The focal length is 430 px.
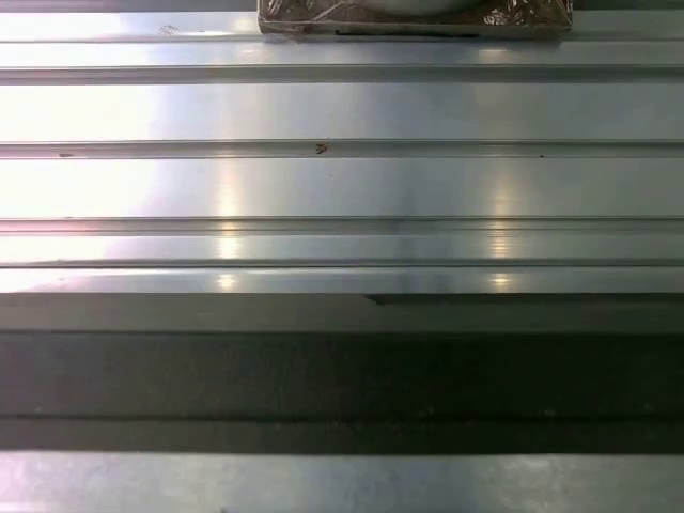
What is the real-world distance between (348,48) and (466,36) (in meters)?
0.06

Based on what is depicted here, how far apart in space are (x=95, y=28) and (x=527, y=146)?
0.24 metres

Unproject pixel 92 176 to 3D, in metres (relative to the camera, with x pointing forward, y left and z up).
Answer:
(0.227, 0.133, 0.046)

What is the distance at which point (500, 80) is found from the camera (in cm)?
22.3

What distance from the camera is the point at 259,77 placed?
222 mm

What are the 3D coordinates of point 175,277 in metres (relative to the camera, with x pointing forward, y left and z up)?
(0.228, 0.088, -0.009)

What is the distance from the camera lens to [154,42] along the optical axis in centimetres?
22.2

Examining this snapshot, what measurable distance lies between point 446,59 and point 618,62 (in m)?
0.09

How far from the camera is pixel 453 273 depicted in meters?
0.23

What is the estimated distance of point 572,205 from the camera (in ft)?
0.75

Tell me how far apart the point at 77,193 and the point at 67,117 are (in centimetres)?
4.1

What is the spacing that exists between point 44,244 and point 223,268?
10.0 cm

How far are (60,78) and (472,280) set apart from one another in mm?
245

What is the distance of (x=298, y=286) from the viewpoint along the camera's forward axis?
0.747 ft

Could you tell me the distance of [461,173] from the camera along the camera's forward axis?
0.23 metres

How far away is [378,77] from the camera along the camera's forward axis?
0.22 m

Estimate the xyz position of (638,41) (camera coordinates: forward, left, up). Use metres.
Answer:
(0.223, -0.159, 0.117)

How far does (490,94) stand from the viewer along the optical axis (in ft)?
0.73
